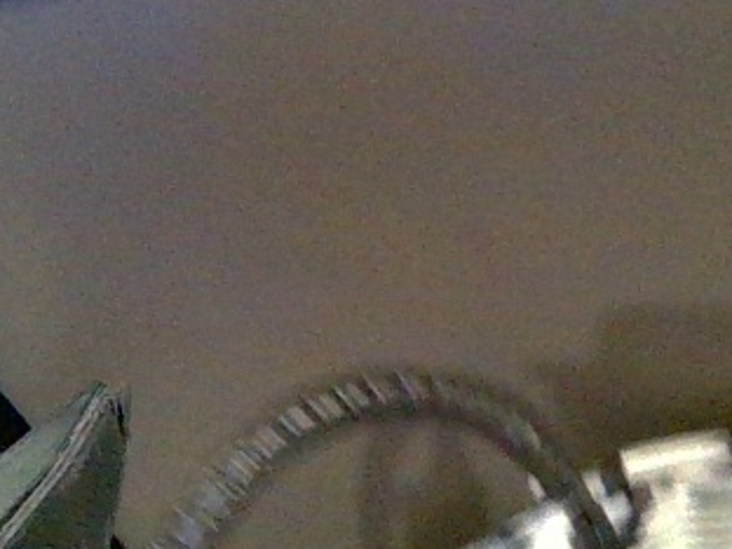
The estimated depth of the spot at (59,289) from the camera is 10.7 in.
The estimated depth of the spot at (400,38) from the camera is 7.5 in.
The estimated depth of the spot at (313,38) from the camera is 7.7 in.
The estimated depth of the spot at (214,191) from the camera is 9.1 in.
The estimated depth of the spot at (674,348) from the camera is 9.7 in.
